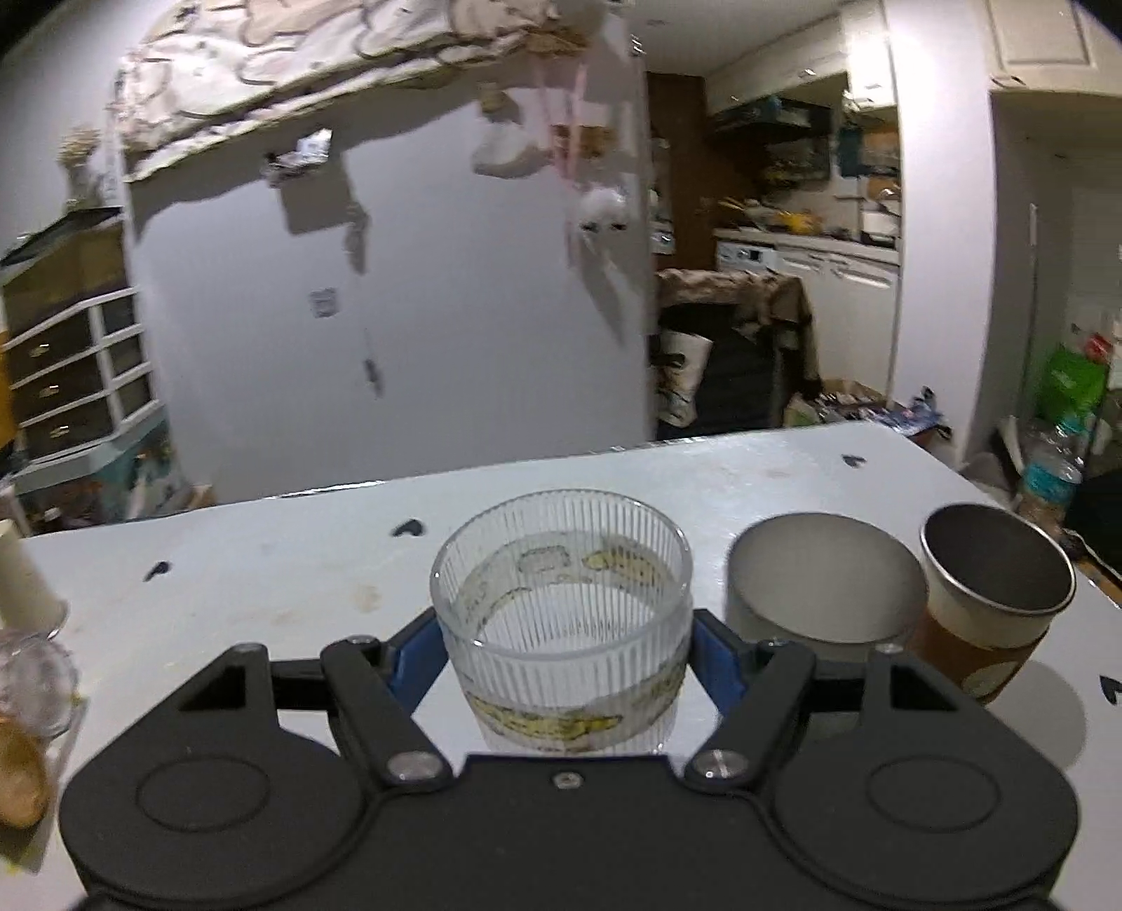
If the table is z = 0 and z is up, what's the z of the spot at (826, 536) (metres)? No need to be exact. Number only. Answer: 0.11
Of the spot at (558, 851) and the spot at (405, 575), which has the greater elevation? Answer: spot at (558, 851)
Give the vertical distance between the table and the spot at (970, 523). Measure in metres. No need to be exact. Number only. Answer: 0.10
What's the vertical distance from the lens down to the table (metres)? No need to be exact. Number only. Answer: 0.22
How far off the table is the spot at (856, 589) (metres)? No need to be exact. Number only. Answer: 0.11
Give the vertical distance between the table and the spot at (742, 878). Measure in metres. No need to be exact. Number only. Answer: 0.17
